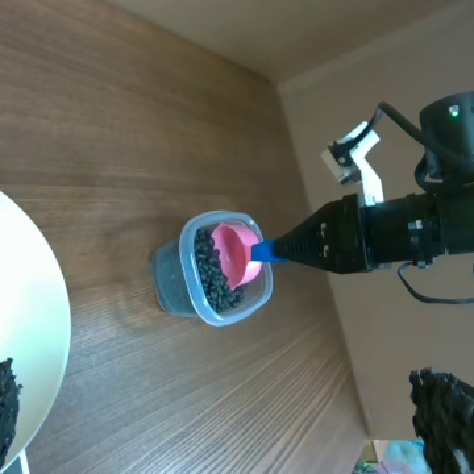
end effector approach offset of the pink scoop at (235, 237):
35.8 cm
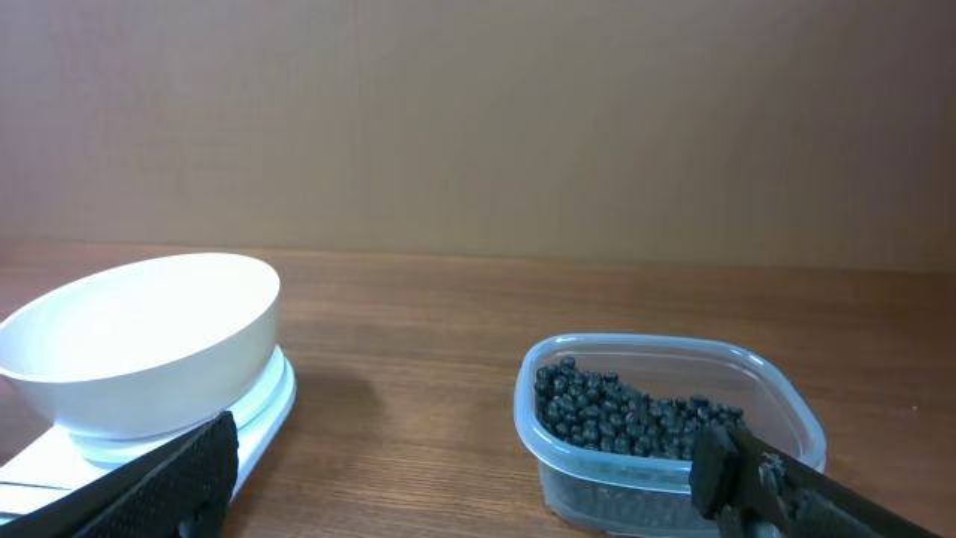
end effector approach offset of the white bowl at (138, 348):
23.8 cm
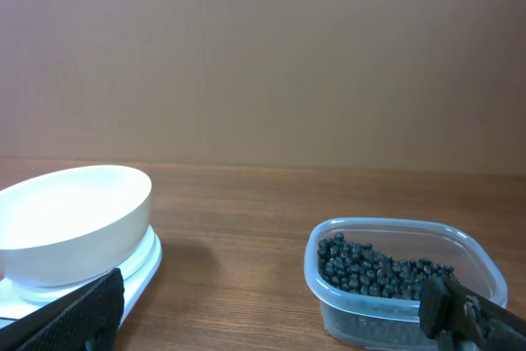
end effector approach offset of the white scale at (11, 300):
15.2 cm
